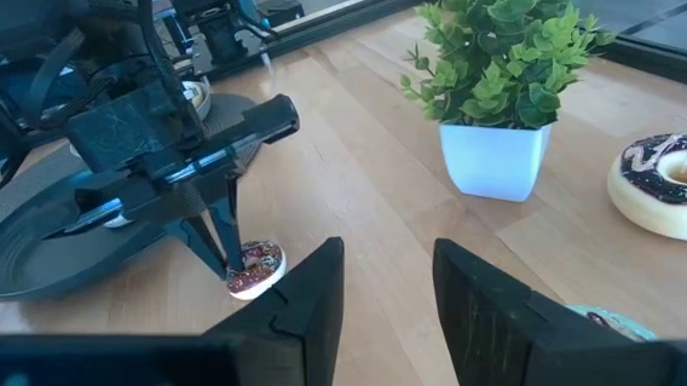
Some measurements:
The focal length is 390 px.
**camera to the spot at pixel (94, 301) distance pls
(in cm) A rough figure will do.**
About 32cm.

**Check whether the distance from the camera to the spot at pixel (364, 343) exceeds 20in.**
no

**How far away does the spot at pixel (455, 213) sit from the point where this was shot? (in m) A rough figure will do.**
About 0.29m from the camera.

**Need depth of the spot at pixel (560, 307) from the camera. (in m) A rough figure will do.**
Somewhere near 0.07m.

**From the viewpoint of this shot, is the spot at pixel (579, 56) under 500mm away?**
yes

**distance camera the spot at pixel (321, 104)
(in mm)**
485mm or so.

